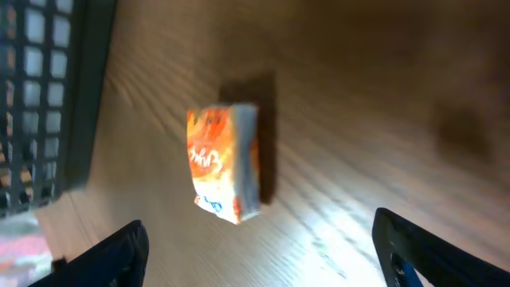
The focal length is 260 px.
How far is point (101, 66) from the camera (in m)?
0.326
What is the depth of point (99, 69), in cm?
32.5
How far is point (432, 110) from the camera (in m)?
0.116
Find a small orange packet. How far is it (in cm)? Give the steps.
Pixel: (221, 126)
Edge pixels: (222, 106), (225, 219)
Apparent size = √((225 - 222)² + (219 - 106)²) = 113 px
Physical size ≈ 6.9 cm
Depth = focal length · physical size / apparent size = 260 · 6.9 / 113 = 15.9 cm
